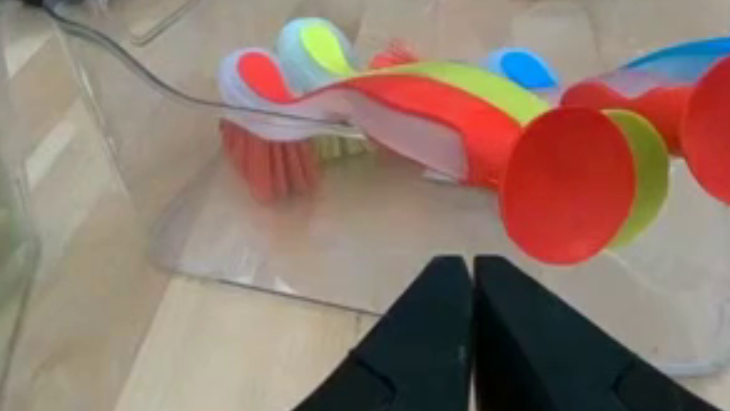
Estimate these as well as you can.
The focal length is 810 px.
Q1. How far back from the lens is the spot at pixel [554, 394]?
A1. About 2.8 inches from the camera.

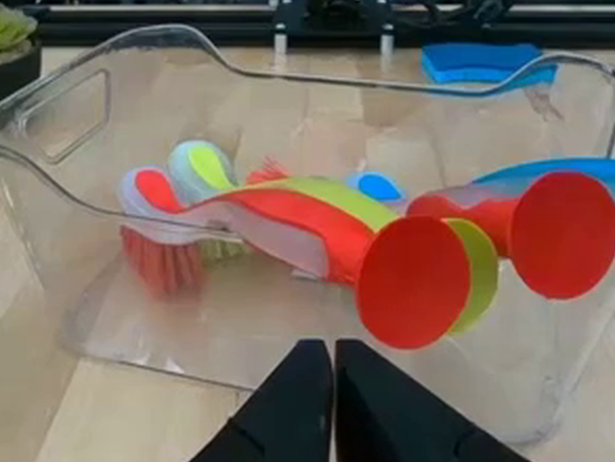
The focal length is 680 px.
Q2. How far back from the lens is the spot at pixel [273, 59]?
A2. About 26.3 inches from the camera.

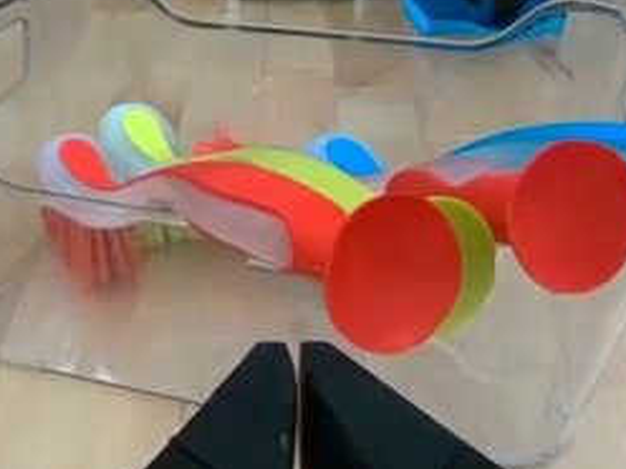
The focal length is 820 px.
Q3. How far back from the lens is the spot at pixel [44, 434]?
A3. About 10.5 inches from the camera.

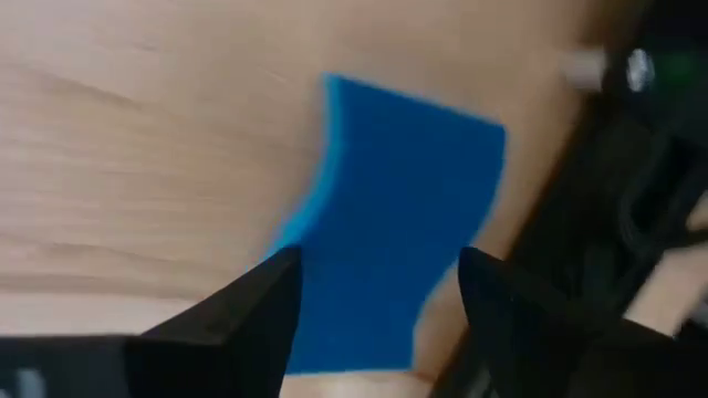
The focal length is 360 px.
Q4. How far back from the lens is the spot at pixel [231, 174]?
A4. About 4.6 inches from the camera.

